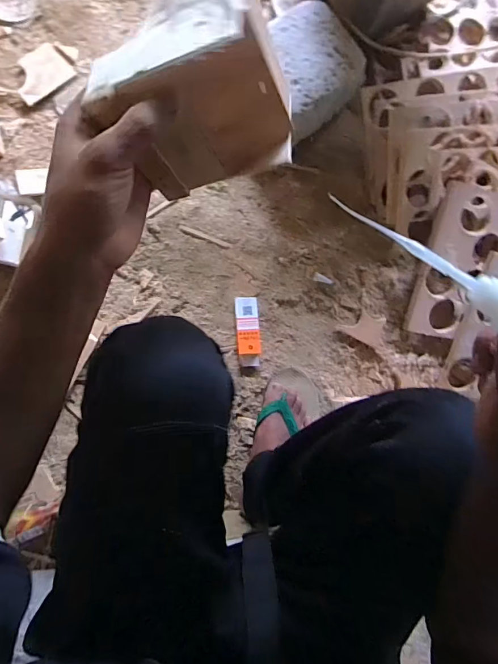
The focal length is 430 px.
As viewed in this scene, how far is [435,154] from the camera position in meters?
0.75

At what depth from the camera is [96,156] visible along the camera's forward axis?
24.5cm

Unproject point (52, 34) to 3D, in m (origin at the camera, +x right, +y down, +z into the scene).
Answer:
(-0.346, -0.522, 0.759)

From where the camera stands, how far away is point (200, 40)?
237 mm

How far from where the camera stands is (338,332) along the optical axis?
78.7cm

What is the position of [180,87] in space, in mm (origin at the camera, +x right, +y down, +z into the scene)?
(-41, -145, 256)

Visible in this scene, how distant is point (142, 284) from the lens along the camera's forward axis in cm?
75.2

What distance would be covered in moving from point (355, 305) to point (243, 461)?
1.148 feet

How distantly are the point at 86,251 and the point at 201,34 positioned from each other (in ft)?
0.46

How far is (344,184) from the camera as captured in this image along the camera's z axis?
2.715 feet

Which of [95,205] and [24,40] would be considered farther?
[24,40]

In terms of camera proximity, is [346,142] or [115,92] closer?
[115,92]

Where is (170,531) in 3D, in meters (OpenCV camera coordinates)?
(-0.070, 0.176, 0.382)

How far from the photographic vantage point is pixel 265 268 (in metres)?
0.79

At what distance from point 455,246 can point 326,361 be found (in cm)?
30.2

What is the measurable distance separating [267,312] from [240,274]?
8.5 centimetres

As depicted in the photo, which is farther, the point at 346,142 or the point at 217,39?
the point at 346,142

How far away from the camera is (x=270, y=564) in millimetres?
438

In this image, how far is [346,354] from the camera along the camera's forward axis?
79.4 cm

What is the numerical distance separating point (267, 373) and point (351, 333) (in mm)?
171

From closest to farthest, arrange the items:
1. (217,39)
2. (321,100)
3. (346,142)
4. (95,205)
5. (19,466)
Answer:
(217,39) < (95,205) < (19,466) < (321,100) < (346,142)

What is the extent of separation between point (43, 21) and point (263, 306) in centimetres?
62.8

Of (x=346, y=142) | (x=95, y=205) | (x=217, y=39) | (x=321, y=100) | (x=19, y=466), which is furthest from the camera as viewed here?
(x=346, y=142)
